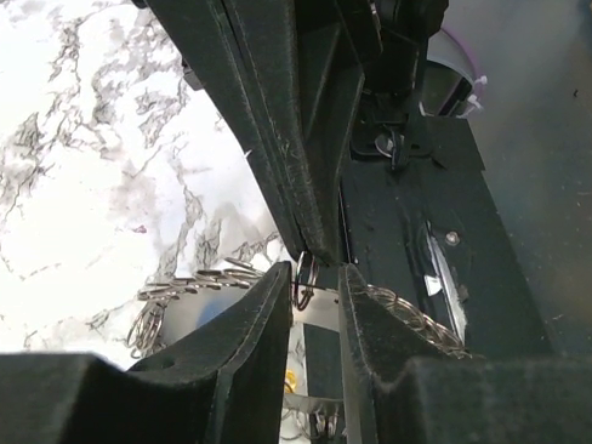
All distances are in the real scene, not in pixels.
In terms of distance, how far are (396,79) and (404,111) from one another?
2.8 cm

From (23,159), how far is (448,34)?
431 mm

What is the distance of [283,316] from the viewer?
133 millimetres

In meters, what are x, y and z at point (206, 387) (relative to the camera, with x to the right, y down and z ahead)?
(-0.012, 0.022, 0.065)

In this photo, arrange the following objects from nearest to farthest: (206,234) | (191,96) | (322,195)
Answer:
(322,195) < (206,234) < (191,96)

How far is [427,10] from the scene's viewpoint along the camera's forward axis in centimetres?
33.2

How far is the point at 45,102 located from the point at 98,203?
0.124m

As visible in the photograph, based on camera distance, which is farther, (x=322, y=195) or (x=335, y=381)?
(x=335, y=381)

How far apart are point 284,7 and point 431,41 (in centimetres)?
43.7

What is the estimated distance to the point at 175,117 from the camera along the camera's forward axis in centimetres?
40.8

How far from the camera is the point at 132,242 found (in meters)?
0.330

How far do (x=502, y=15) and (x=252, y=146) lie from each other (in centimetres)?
54.6

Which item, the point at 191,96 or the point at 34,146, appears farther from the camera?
the point at 191,96

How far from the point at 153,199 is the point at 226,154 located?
6.9 cm

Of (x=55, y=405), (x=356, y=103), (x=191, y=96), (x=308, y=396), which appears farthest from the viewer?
(x=191, y=96)

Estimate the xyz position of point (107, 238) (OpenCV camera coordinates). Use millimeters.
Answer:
(-126, 11, 330)

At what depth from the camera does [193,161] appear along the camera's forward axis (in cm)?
37.8

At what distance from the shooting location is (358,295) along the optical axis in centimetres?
11.3

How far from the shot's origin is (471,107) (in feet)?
1.440

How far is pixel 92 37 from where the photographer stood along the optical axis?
46.7 centimetres

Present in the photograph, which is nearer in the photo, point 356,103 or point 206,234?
point 356,103

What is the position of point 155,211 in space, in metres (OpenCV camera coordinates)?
(-0.099, -0.007, 0.346)

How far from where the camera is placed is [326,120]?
16.1cm
